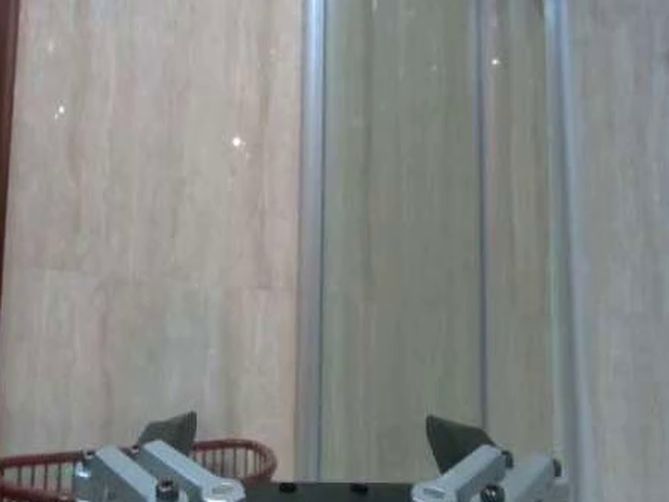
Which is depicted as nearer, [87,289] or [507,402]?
[507,402]

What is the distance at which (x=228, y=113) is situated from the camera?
2.829ft

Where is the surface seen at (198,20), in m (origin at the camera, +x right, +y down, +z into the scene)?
(-0.239, -0.306, 0.842)

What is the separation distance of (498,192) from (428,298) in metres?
0.147

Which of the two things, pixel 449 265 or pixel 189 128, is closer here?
pixel 449 265

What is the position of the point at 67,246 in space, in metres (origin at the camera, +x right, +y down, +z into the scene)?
(-0.398, -0.006, 0.690)

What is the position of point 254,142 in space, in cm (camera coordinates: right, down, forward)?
(-14.8, -15.1, 88.9)

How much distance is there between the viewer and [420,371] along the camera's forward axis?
0.707 m

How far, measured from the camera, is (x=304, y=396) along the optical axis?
87.5 centimetres

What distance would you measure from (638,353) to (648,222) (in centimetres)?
24.1

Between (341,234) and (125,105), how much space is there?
0.403 m

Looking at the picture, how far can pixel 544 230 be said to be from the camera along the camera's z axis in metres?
0.599

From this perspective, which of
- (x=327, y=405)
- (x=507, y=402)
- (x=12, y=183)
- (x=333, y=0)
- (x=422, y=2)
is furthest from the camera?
(x=333, y=0)

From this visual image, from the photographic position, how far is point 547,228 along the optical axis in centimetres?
59.6

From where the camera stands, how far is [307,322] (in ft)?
2.925

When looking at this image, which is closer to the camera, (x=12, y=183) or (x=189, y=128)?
(x=12, y=183)

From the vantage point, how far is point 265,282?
34.66 inches

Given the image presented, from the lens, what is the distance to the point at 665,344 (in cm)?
119.9

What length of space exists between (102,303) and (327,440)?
1.374ft

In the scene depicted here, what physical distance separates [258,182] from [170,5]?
0.272 meters

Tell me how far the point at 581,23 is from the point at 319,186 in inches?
37.50

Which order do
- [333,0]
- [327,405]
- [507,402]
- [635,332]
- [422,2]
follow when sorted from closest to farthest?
[507,402], [422,2], [327,405], [333,0], [635,332]

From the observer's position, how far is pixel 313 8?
0.971m
